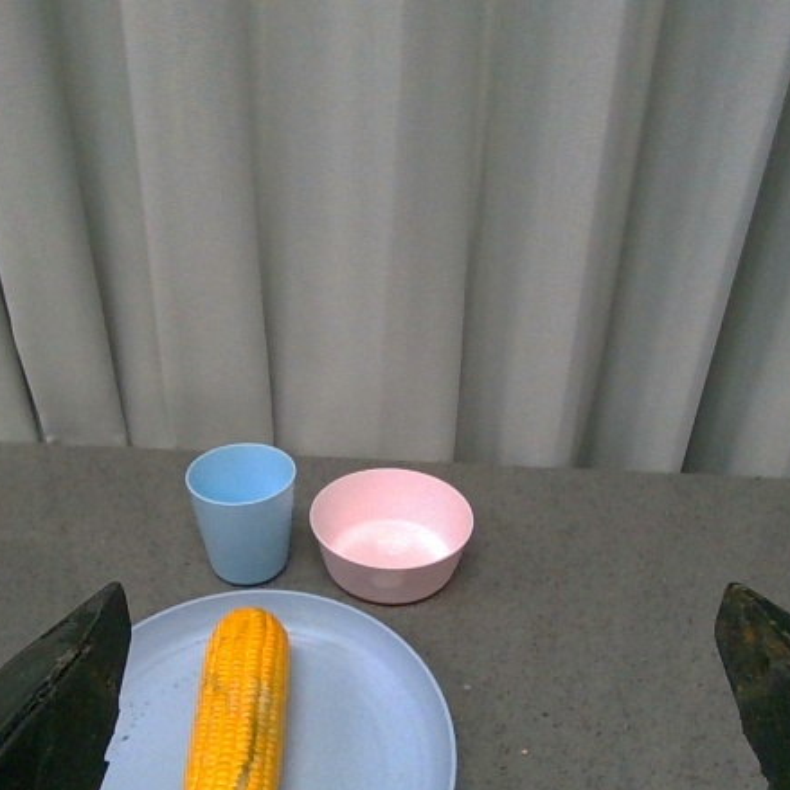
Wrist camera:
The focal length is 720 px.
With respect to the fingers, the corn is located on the left.
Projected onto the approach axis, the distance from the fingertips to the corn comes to 16 cm.
